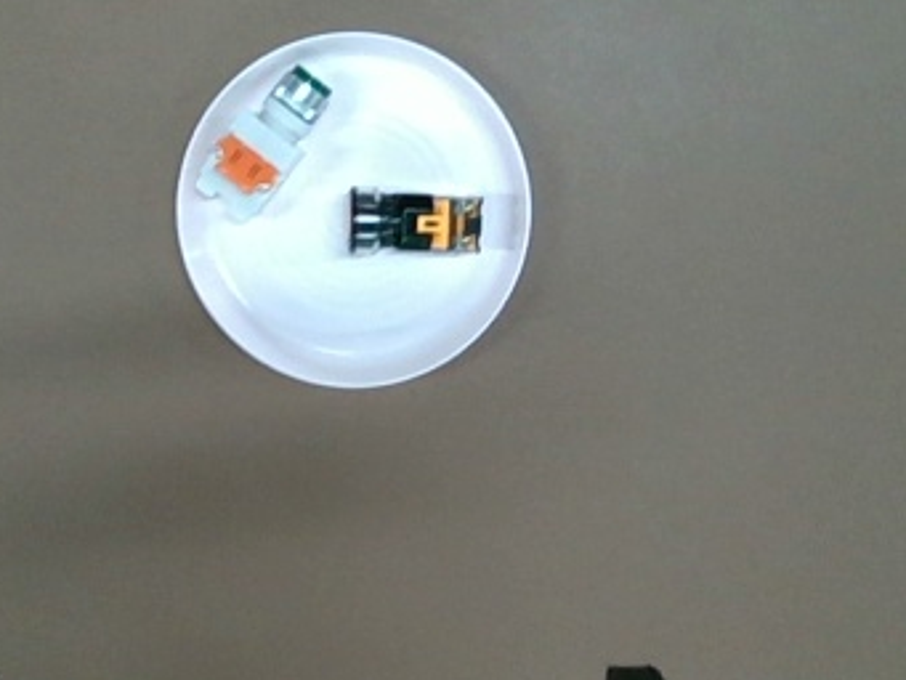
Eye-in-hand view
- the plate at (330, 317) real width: 18.5 cm
